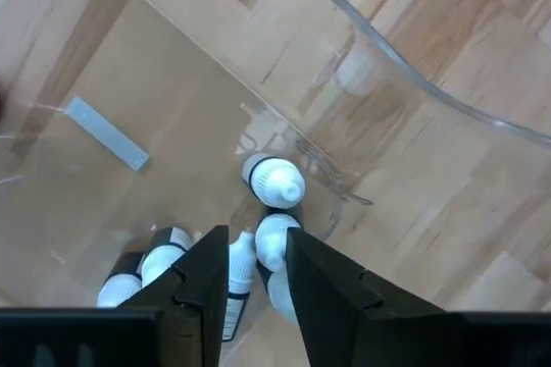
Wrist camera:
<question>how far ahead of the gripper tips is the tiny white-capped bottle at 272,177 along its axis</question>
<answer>1cm more.</answer>
